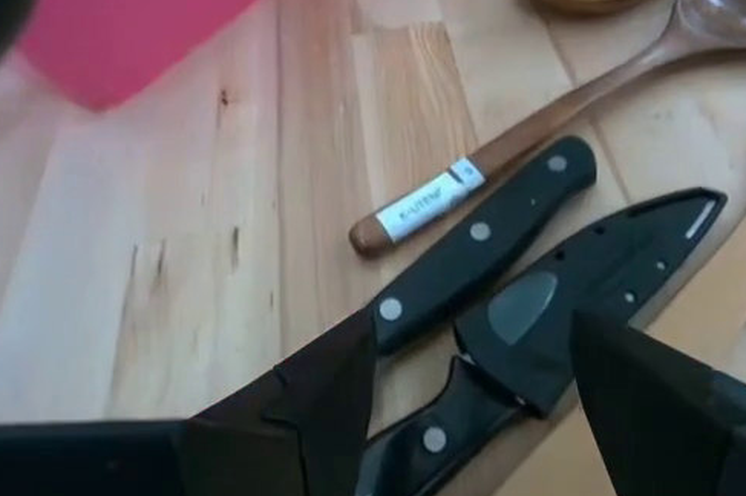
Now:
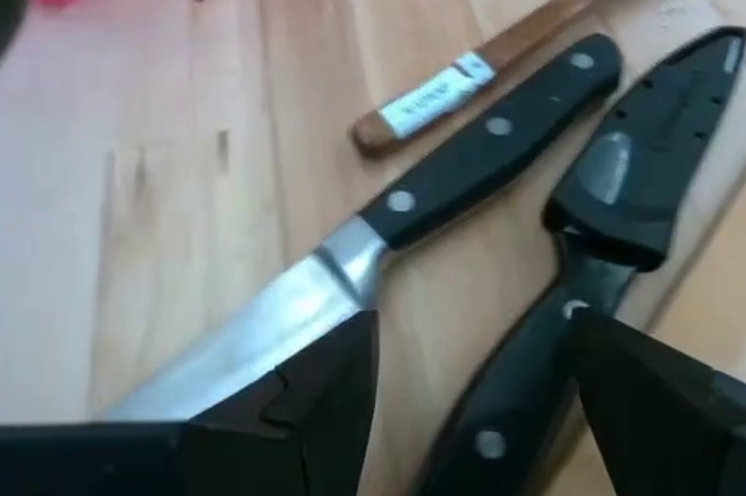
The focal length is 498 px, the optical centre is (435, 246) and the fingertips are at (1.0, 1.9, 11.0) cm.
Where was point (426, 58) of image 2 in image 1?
[424, 160]
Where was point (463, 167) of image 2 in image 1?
[445, 275]
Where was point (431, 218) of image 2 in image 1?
[414, 326]
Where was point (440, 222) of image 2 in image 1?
[424, 327]
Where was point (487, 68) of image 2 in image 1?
[478, 173]
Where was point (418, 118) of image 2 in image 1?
[412, 222]
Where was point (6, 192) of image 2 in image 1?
[43, 277]
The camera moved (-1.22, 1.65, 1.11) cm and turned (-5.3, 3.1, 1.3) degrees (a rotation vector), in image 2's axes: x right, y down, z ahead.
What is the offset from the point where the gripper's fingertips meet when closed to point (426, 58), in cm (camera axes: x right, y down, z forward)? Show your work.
Same point in image 1: (424, 160)
Lens distortion: small
Corrected for the turn = (424, 160) rotated by (5.3, -3.1, -1.3) degrees = (394, 112)
Disparity in y = 112 - 58 = 54 px
Pixels from centre = 112 - 246 = -134 px
Depth = (focal length * move down - pixels from centre * move ahead) / disparity = (498 * 1.65 - (-134) * 1.11) / 54 = (821.7 - (-148.74)) / 54 = 970.44 / 54 = 18.0 cm
Right of the camera = (x - centre x) * depth / focal length = (426 - 435) * 18.0 / 498 = -0.3 cm
Down from the camera = (y - centre y) * depth / focal length = (58 - 246) * 18.0 / 498 = -6.8 cm
From the fingertips = (right, down, depth) - fingertips = (-0.3, -6.8, 18.0) - (1.0, 1.9, 11.0) = (-1.3, -8.7, 7.0) cm
Between the fingers? no
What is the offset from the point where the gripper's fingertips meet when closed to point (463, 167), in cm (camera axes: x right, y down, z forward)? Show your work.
Same point in image 1: (445, 275)
Lens distortion: small
Corrected for the turn = (445, 275) rotated by (5.3, -3.1, -1.3) degrees = (418, 229)
Disparity in y = 229 - 167 = 62 px
Pixels from centre = 229 - 246 = -17 px
Depth = (focal length * move down - pixels from centre * move ahead) / disparity = (498 * 1.65 - (-17) * 1.11) / 62 = (821.7 - (-18.87)) / 62 = 840.57 / 62 = 13.6 cm
Right of the camera = (x - centre x) * depth / focal length = (463 - 435) * 13.6 / 498 = 0.8 cm
Down from the camera = (y - centre y) * depth / focal length = (167 - 246) * 13.6 / 498 = -2.2 cm
From the fingertips = (right, down, depth) - fingertips = (0.8, -2.2, 13.6) - (1.0, 1.9, 11.0) = (-0.2, -4.1, 2.6) cm
Between the fingers? no
